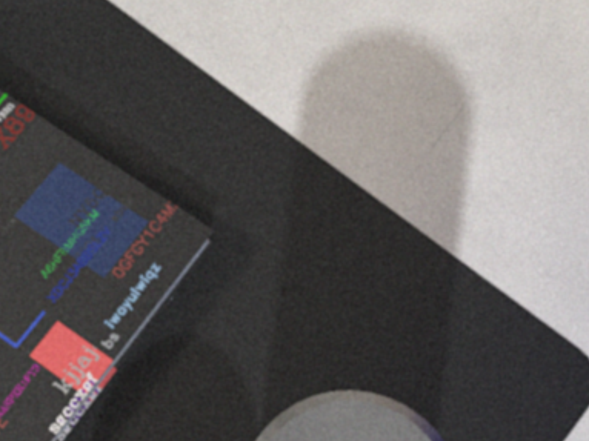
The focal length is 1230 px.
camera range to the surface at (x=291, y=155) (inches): 21.0
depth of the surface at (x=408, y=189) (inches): 20.8
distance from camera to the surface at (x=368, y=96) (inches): 21.5
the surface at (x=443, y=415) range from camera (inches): 19.4
